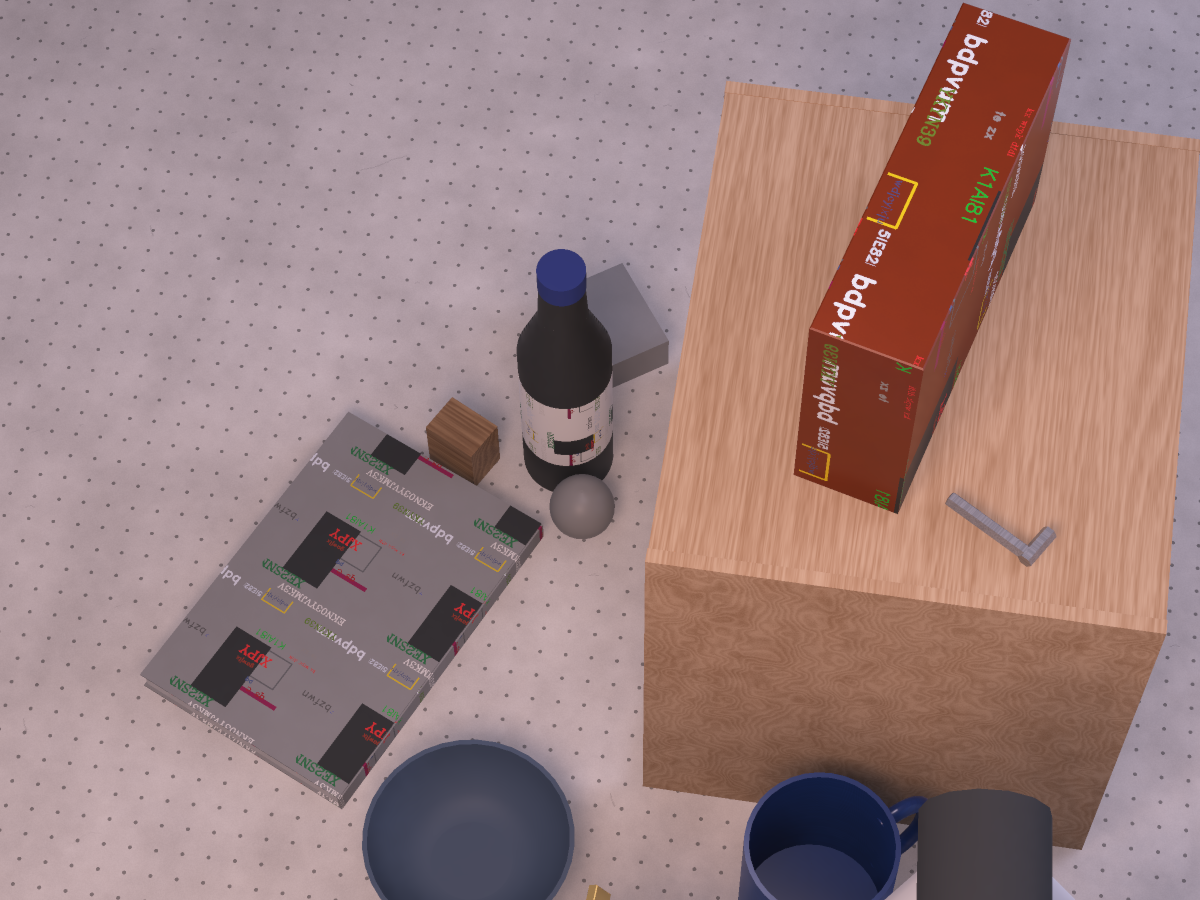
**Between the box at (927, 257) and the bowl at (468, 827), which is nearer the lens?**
the box

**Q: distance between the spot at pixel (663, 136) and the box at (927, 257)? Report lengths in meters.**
about 0.63 metres

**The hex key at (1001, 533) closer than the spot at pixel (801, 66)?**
yes

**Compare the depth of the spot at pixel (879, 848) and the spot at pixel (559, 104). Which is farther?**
the spot at pixel (559, 104)

